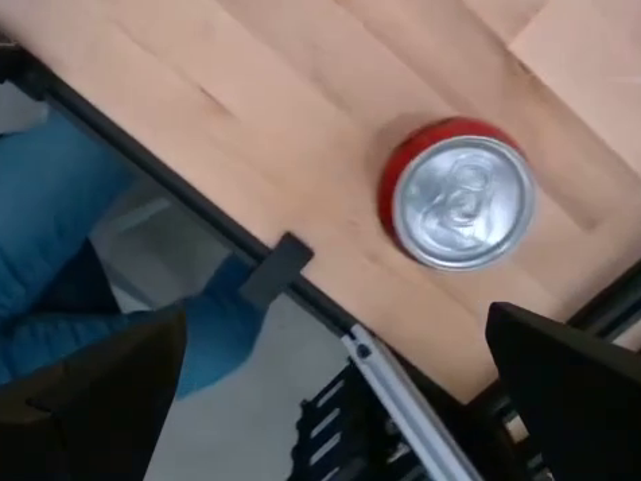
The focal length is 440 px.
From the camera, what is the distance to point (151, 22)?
0.867ft

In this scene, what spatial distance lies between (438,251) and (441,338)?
0.554 ft

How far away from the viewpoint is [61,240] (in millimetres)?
386

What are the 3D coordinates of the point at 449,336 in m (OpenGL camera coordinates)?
(0.091, -0.068, -0.313)

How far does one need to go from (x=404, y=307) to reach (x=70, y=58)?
27.6 centimetres

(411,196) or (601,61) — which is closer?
(411,196)

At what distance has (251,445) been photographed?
35.72 inches

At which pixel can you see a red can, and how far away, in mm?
[457, 191], 158 mm

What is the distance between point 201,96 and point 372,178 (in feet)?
0.399

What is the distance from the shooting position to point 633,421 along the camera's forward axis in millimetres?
68

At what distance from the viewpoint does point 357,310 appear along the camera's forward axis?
1.018 feet

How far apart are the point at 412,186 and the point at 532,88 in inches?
6.28

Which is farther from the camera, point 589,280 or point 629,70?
point 589,280

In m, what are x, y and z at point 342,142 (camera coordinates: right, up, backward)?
(0.014, 0.063, -0.279)

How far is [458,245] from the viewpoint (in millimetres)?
163

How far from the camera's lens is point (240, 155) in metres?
0.284

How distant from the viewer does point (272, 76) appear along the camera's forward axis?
27.0cm

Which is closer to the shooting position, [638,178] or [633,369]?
[633,369]
